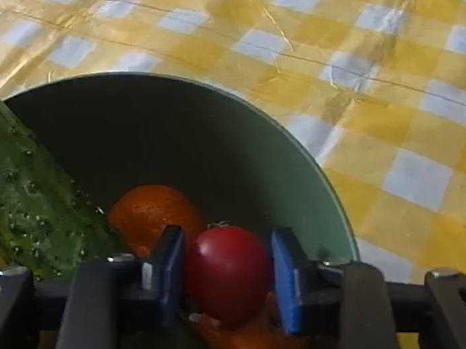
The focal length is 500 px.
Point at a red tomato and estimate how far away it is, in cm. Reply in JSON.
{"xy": [227, 265], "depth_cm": 13.6}
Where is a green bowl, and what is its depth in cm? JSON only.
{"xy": [120, 132], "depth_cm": 21.4}
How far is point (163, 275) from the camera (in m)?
0.103
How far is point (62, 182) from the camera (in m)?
0.165
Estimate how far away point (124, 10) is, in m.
0.375
